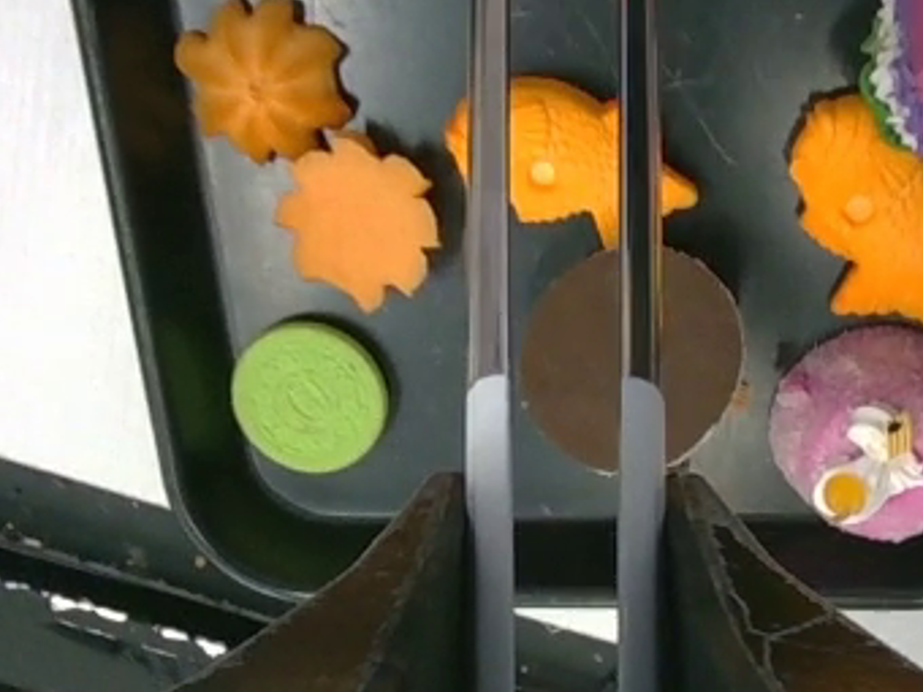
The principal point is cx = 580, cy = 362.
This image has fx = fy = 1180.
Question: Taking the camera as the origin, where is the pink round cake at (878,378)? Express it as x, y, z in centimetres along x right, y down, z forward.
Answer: (7.4, 0.4, 29.3)

